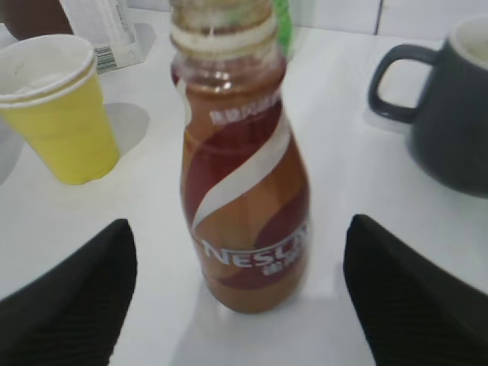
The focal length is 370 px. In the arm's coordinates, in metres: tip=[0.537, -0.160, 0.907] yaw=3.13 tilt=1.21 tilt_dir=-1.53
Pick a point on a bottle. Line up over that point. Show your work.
Bottle: at (244, 175)
Spot straight below the gripper: (242, 247)
Offset right in the image ≈ 0.004 m
Offset up in the image ≈ 0.008 m
Image right, in the arm's axes = (cos(yaw), sin(yaw)) = (cos(3.13), sin(3.13)) = (-1.000, 0.012)
Image up, in the arm's axes = (-sin(yaw), cos(yaw)) = (-0.012, -1.000)
Move = offset right × image right + offset up × image up = 0.004 × (-1.000, 0.012) + 0.008 × (-0.012, -1.000) = (-0.004, -0.008) m
Goal = tip + move = (0.537, -0.160) + (-0.004, -0.008) = (0.533, -0.168) m
Length of the move = √((-0.004)² + (-0.008)²) = 0.009 m
Lined up before the move (within 0.02 m)? 0.009 < 0.02, so yes
